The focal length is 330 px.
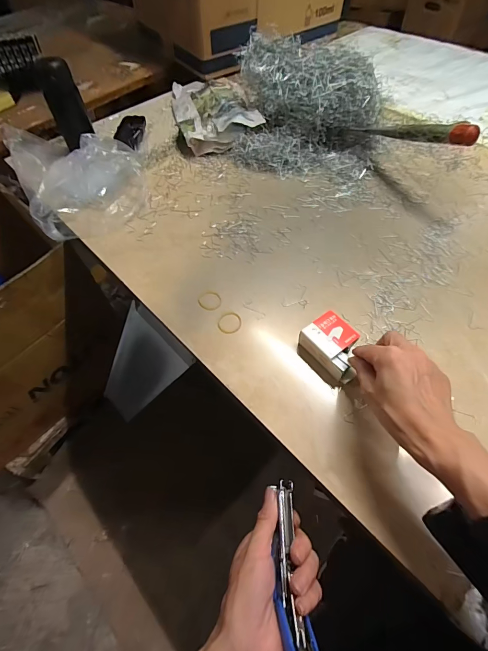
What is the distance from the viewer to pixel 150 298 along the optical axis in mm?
482

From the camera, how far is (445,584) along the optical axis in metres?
0.293

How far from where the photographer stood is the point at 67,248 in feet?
2.072

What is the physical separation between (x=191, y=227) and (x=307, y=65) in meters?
0.351

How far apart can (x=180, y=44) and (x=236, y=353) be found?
877mm

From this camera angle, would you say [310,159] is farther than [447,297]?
Yes

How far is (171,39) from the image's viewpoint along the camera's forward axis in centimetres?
85.7

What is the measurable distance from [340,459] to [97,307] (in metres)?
0.632

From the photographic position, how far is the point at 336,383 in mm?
401

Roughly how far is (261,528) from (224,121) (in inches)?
27.66

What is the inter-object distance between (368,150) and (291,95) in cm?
18.9

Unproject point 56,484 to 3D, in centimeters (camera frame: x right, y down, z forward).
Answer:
(-54.3, 46.1, 95.6)

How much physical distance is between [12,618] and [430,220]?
51.15 inches

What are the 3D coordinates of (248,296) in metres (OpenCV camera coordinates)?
(0.006, -0.043, 0.479)

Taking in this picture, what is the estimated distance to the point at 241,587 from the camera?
0.861 ft

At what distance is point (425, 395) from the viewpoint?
0.285 m

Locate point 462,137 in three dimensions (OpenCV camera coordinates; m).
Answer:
(0.305, -0.262, 0.461)

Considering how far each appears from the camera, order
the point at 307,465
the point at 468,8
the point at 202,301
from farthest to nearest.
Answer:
the point at 468,8
the point at 202,301
the point at 307,465

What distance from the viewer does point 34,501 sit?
3.078 ft

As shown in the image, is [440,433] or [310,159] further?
[310,159]

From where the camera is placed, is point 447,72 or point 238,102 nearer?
point 238,102

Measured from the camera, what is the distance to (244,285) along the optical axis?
19.26 inches

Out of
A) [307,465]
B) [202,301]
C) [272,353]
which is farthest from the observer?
[202,301]
